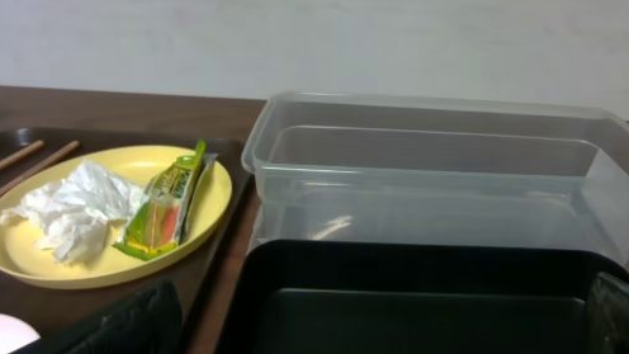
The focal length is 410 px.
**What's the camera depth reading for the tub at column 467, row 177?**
approx. 27.8cm

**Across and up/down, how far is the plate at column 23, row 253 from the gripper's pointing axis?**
26.5cm to the left / 11.8cm down

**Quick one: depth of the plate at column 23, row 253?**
approx. 30.7cm

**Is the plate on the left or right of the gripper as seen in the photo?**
left

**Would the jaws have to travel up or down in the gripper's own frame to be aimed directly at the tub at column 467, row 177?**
down

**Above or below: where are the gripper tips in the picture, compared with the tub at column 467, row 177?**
below

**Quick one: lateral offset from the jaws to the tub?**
6.1cm to the right

